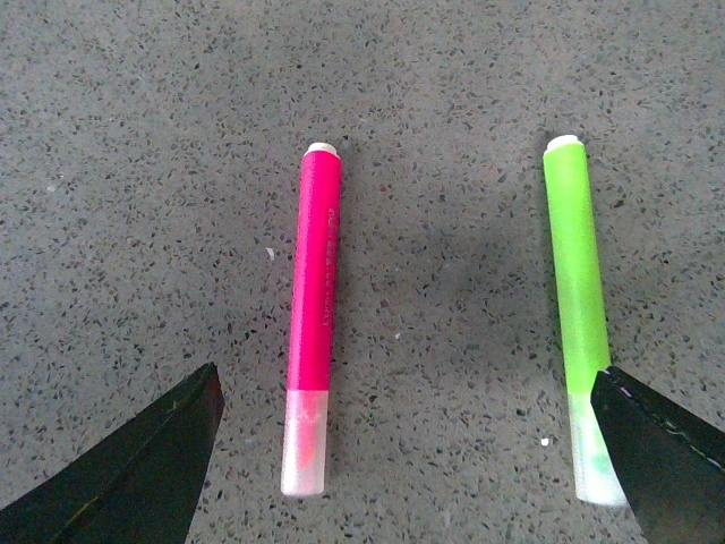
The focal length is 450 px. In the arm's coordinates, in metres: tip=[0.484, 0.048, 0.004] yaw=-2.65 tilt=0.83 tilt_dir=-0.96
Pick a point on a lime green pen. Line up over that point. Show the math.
Lime green pen: at (582, 317)
Going straight down, the gripper lands at: (406, 393)
Offset right in the image ≈ 0.061 m
Offset up in the image ≈ 0.025 m
Image right, in the arm's axes = (cos(yaw), sin(yaw)) = (cos(-2.65), sin(-2.65)) = (-0.882, -0.472)
Image up, in the arm's axes = (-sin(yaw), cos(yaw)) = (0.472, -0.882)
Move = offset right * image right + offset up * image up = 0.061 * (-0.882, -0.472) + 0.025 * (0.472, -0.882) = (-0.042, -0.051) m
New position = tip + move = (0.484, 0.048) + (-0.042, -0.051) = (0.442, -0.003) m
Distance to move = sqrt((-0.042)^2 + (-0.051)^2) = 0.066 m
Lined up already (within 0.02 m)? 0.066 >= 0.02, so no
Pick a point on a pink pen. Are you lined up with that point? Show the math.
Pink pen: at (315, 260)
Going straight down, the gripper lands at: (406, 393)
Offset right in the image ≈ -0.033 m
Offset up in the image ≈ 0.046 m
Image right, in the arm's axes = (cos(yaw), sin(yaw)) = (cos(-2.65), sin(-2.65)) = (-0.882, -0.472)
Image up, in the arm's axes = (-sin(yaw), cos(yaw)) = (0.472, -0.882)
Move = offset right * image right + offset up * image up = -0.033 * (-0.882, -0.472) + 0.046 * (0.472, -0.882) = (0.051, -0.025) m
New position = tip + move = (0.484, 0.048) + (0.051, -0.025) = (0.535, 0.023) m
Distance to move = sqrt(0.051^2 + (-0.025)^2) = 0.057 m
Lined up (within 0.02 m)? 0.057 >= 0.02, so no
